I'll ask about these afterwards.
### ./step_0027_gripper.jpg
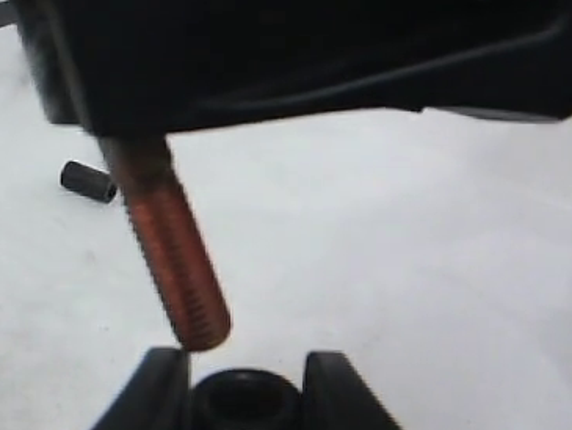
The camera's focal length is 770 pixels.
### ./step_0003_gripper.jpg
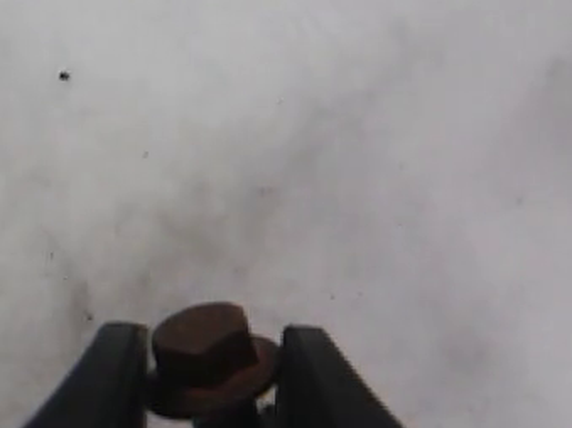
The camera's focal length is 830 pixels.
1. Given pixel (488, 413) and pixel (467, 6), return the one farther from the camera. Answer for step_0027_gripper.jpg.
pixel (488, 413)
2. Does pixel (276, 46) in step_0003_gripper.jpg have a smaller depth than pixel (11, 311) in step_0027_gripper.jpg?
Yes
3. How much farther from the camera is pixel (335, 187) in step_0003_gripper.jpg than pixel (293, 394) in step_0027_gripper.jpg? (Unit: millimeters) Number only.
174
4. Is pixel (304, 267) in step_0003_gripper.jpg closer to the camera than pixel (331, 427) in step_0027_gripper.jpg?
No
